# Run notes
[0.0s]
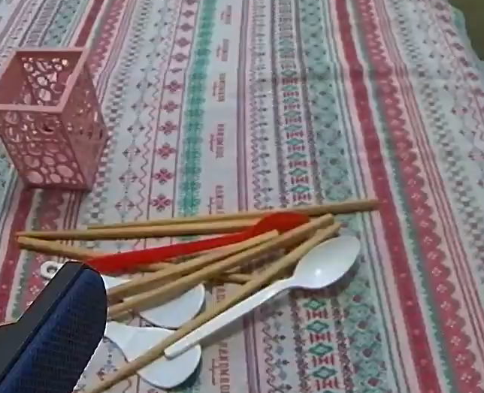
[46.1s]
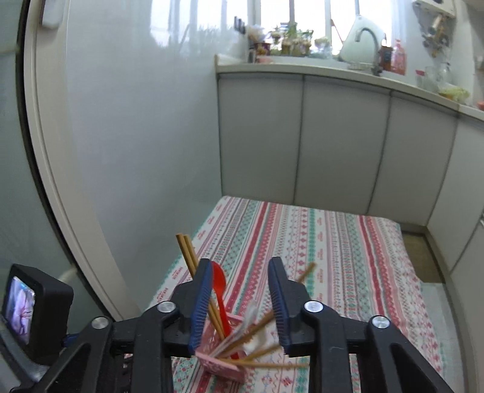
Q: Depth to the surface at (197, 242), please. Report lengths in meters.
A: Measured from the camera, the surface at (197, 242) is 0.502 m away.
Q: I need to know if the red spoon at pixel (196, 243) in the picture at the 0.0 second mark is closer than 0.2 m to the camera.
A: nope
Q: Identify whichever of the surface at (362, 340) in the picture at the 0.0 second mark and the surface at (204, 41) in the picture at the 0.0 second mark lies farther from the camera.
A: Given the surface at (362, 340) in the picture at the 0.0 second mark and the surface at (204, 41) in the picture at the 0.0 second mark, the farther one from the lens is the surface at (204, 41) in the picture at the 0.0 second mark.
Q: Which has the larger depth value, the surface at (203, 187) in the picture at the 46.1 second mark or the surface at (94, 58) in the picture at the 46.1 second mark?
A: From the camera's viewpoint, the farther of the surface at (203, 187) in the picture at the 46.1 second mark and the surface at (94, 58) in the picture at the 46.1 second mark is the surface at (203, 187) in the picture at the 46.1 second mark.
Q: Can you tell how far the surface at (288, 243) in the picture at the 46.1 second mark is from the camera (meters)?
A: The distance between the lens and the surface at (288, 243) in the picture at the 46.1 second mark is 0.495 m.
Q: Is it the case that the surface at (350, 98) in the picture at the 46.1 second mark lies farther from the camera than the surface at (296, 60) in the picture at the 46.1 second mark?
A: nope
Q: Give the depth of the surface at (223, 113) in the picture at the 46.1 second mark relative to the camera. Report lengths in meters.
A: The surface at (223, 113) in the picture at the 46.1 second mark appears at a camera distance of 0.926 m.
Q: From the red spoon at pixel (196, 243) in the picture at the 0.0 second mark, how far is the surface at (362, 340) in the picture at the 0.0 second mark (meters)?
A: The actual distance between the red spoon at pixel (196, 243) in the picture at the 0.0 second mark and the surface at (362, 340) in the picture at the 0.0 second mark is close to 0.142 m.
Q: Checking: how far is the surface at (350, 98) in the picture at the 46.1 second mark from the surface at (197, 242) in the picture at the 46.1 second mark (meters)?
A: The estimated distance from the surface at (197, 242) in the picture at the 46.1 second mark to the surface at (350, 98) in the picture at the 46.1 second mark is 0.847 m.
